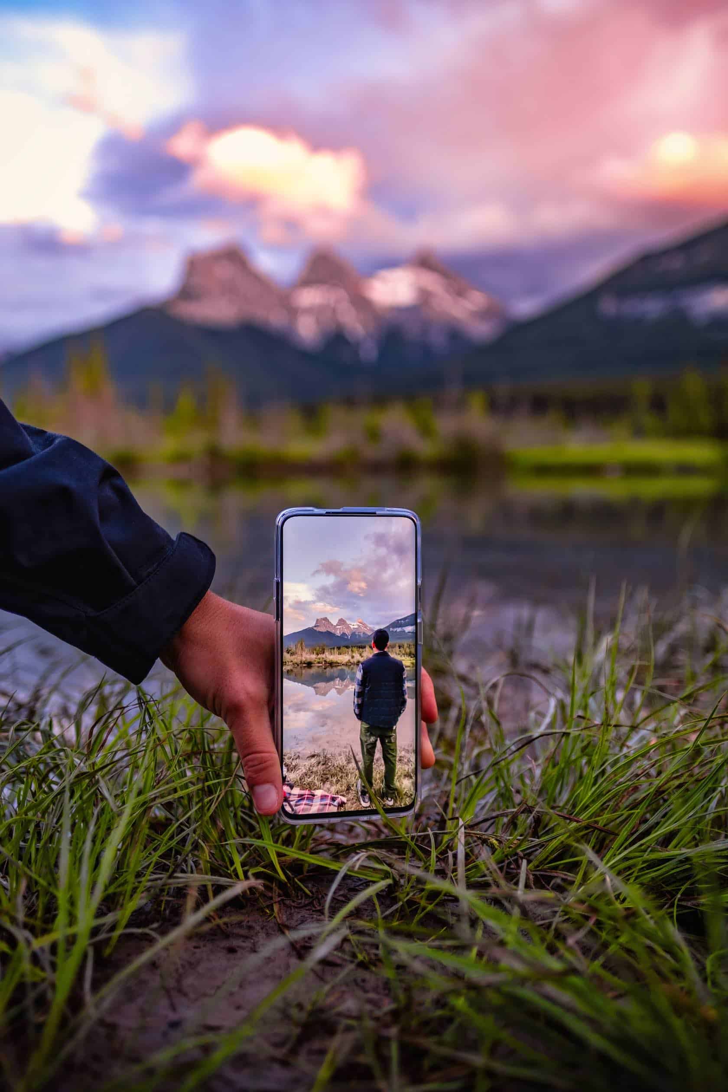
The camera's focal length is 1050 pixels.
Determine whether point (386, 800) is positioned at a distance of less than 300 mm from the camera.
No.

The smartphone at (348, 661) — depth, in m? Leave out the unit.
0.551

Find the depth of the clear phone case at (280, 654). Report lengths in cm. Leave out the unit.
53.8

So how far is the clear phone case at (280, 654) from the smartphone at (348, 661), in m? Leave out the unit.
0.037

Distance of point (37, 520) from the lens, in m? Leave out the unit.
0.522

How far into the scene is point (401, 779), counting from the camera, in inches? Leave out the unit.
22.2

